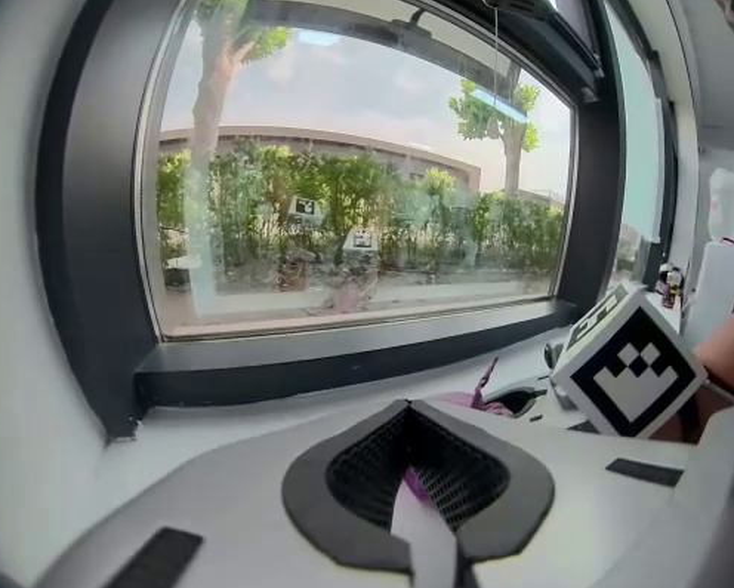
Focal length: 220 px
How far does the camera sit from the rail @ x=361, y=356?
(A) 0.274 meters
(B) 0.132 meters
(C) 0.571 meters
A
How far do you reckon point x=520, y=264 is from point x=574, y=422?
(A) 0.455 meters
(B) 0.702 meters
A
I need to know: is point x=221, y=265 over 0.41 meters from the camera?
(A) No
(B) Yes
A
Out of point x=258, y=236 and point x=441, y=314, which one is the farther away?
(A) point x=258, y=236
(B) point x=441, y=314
B
